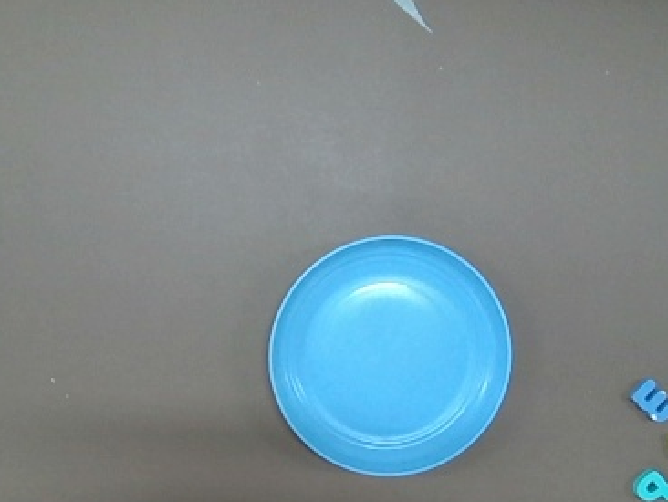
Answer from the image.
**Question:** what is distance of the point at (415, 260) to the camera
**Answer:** 23.2 in

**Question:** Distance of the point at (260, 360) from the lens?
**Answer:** 23.3 in

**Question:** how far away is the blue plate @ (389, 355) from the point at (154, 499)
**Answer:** 9.3 in

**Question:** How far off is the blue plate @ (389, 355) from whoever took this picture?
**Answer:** 23.3 in

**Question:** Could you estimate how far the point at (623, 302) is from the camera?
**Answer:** 24.3 in

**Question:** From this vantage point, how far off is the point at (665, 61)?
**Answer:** 24.6 in

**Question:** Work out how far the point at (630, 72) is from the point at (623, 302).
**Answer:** 7.5 in

